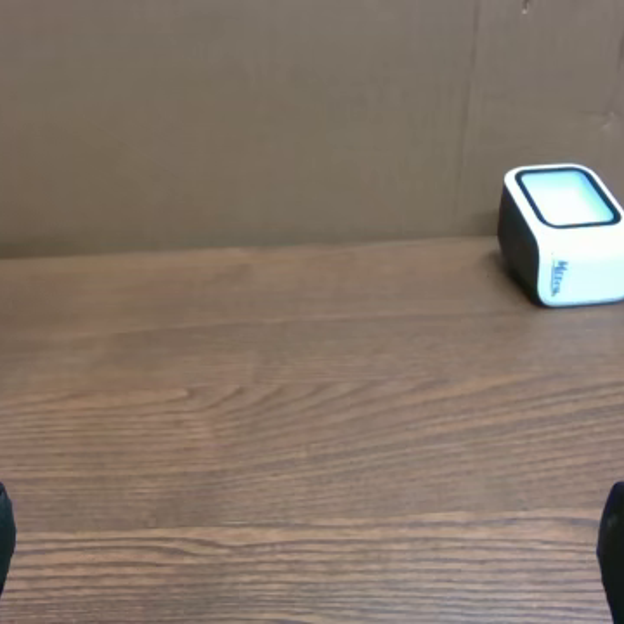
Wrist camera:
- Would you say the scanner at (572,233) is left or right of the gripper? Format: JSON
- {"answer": "right"}
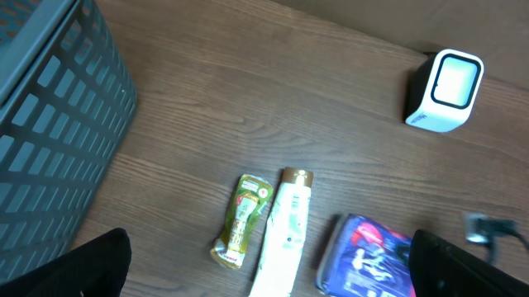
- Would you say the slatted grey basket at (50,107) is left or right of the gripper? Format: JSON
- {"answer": "left"}
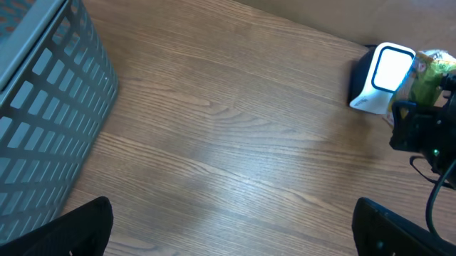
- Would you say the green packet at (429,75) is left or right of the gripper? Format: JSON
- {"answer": "right"}
